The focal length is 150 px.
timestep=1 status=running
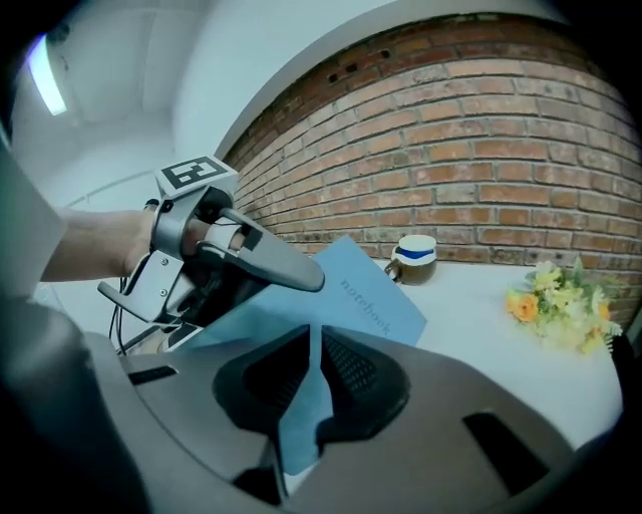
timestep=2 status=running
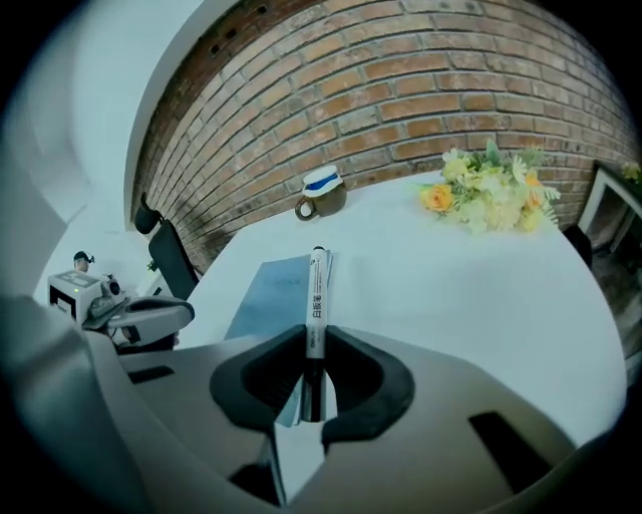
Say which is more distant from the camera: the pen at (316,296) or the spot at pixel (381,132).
the spot at pixel (381,132)
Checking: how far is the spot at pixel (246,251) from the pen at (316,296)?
0.332 m
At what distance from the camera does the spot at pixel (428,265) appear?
0.155 m
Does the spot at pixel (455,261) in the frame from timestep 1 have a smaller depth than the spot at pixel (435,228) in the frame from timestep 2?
no
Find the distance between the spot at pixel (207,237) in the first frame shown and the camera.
0.105 m
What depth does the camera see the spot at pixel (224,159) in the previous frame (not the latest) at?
0.975 m
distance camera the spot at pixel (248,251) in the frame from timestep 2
0.388 m
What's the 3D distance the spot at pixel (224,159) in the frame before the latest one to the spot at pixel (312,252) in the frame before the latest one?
1.051 m
